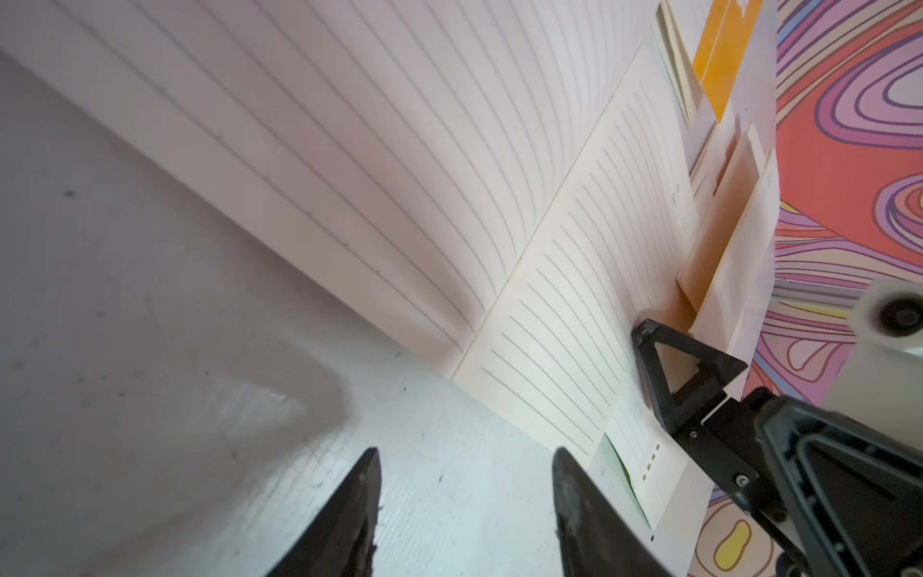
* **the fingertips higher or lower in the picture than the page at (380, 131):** Lower.
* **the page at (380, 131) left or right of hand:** Left.
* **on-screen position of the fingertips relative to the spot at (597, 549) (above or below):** Above.
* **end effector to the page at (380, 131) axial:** 4.0 cm.
